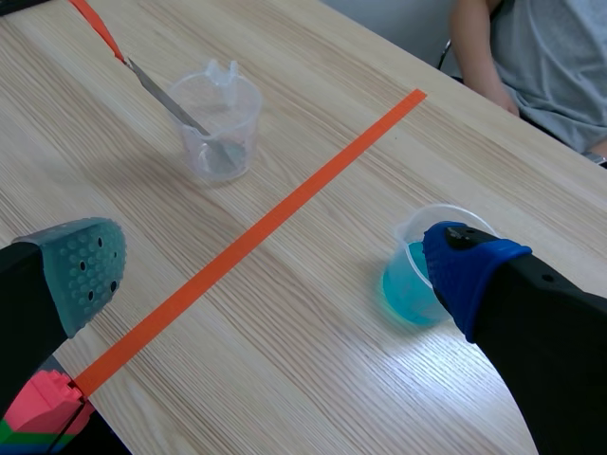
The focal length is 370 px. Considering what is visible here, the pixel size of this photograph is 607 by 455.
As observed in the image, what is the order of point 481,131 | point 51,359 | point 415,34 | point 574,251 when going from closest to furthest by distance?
point 51,359
point 574,251
point 481,131
point 415,34

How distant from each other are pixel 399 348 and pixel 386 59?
437 mm

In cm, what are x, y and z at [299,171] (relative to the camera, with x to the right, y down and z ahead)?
(-1.2, -6.6, 44.5)

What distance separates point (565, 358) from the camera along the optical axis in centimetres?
6.7

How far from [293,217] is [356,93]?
228 millimetres

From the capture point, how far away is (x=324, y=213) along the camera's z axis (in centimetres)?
41.8

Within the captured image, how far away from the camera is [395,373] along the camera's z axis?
0.339 meters

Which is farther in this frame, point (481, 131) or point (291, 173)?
point (481, 131)

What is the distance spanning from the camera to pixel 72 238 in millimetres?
89

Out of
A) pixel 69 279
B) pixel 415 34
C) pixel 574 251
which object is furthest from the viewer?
pixel 415 34

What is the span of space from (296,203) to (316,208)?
0.023 m

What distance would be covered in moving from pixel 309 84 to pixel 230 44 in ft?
0.464

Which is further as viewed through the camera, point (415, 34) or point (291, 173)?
point (415, 34)

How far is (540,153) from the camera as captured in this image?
502mm

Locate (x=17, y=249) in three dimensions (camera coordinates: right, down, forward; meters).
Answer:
(-0.064, 0.005, 0.080)

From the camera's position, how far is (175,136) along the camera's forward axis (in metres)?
0.453

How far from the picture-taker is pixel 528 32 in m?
0.711

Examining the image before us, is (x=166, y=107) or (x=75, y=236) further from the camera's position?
(x=166, y=107)

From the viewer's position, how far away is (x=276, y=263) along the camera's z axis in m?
0.382

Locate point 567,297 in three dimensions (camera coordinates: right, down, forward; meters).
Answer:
(0.047, 0.013, 0.067)

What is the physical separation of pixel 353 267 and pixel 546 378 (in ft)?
1.038

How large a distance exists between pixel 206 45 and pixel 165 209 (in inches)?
11.39

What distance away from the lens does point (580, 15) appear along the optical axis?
2.135 feet
